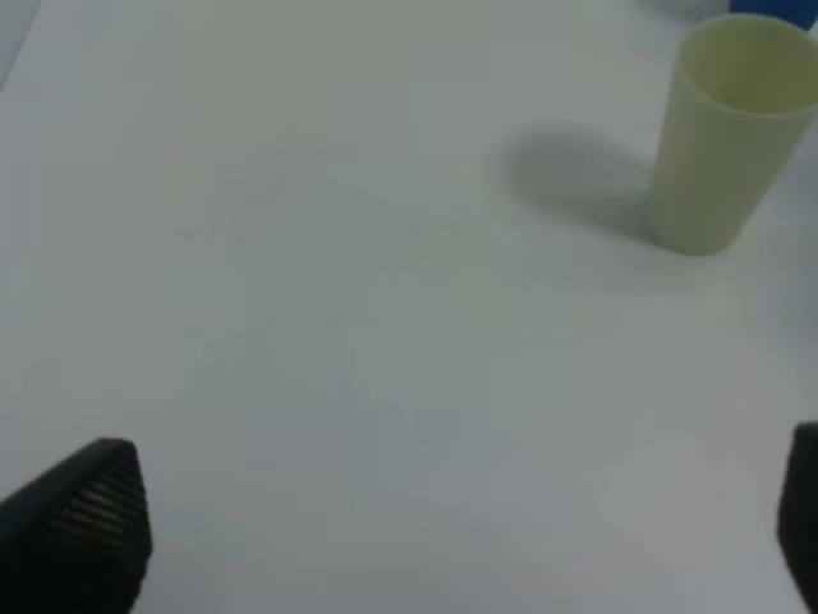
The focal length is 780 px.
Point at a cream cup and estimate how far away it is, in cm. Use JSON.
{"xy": [722, 142], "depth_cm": 34.2}
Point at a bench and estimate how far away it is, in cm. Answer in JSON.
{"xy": [321, 256], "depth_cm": 41.9}
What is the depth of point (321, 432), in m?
0.35
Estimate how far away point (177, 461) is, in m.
0.34
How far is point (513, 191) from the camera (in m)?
0.45
